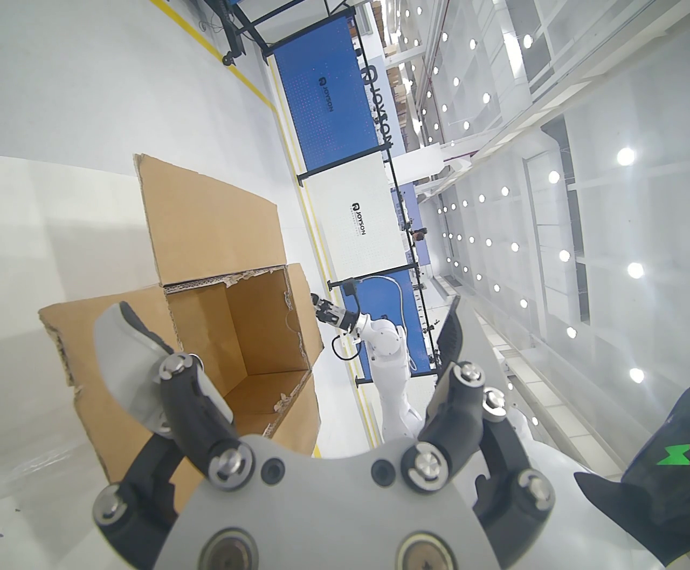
Q1. State how much farther from the camera pixel x=495, y=93 is than pixel x=590, y=107.
A. 1.8 ft
B. 4.0 ft
C. 2.7 ft
A1. B. 4.0 ft

Q2. What distance is pixel x=146, y=47 from the camera at?
A. 2.8 ft
B. 4.0 ft
C. 2.0 ft
D. 1.4 ft
A2. B. 4.0 ft

Q3. Camera-to-pixel x=256, y=66 range?
A. 4.1 ft
B. 8.6 ft
C. 1.9 ft
A3. B. 8.6 ft

